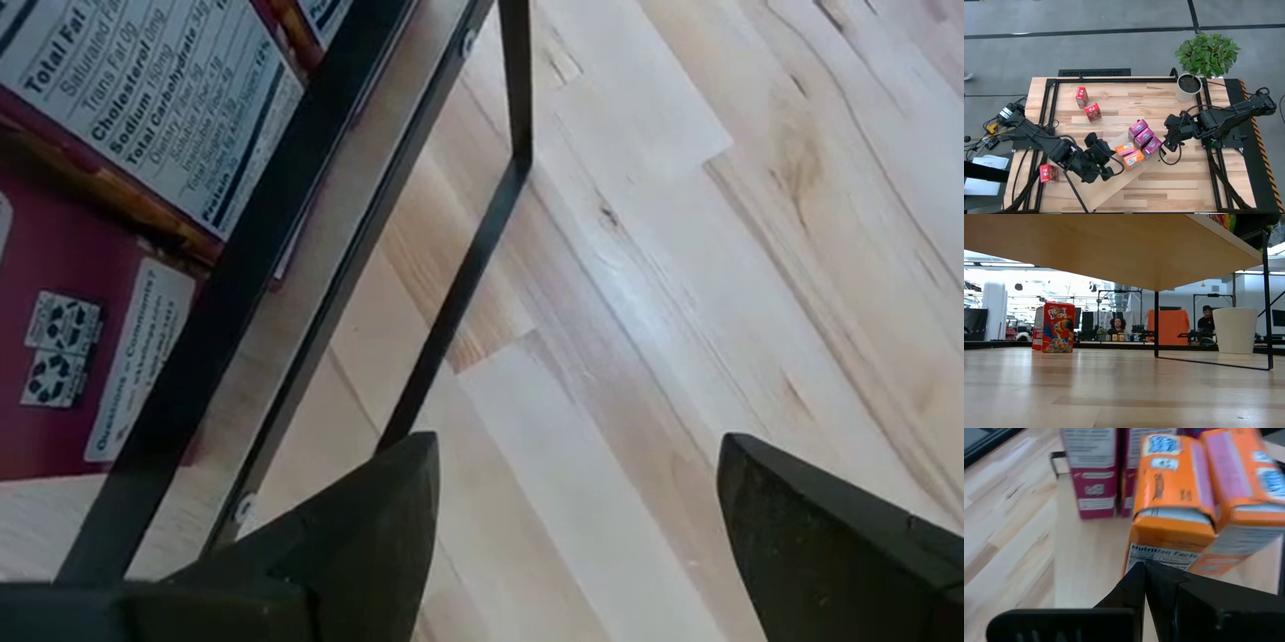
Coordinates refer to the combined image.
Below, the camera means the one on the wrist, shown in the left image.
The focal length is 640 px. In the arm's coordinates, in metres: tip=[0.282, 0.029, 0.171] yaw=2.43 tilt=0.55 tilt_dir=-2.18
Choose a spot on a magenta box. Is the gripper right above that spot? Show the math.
Magenta box: at (12, 321)
Spot straight below the gripper: (573, 470)
Gap right in the picture ≈ -0.082 m
Gap up in the picture ≈ 0.018 m
Picture right, in the arm's axes = (cos(yaw), sin(yaw)) = (cos(2.43), sin(2.43)) = (-0.757, 0.653)
Picture up, in the arm's axes = (-sin(yaw), cos(yaw)) = (-0.653, -0.757)
Move = gap right * picture right + gap up * picture up = -0.082 * (-0.757, 0.653) + 0.018 * (-0.653, -0.757) = (0.050, -0.067) m
New position = tip + move = (0.282, 0.029) + (0.050, -0.067) = (0.332, -0.038) m
Distance to move = sqrt(0.050^2 + (-0.067)^2) = 0.084 m
Lined up (within 0.02 m)? 0.084 >= 0.02, so no
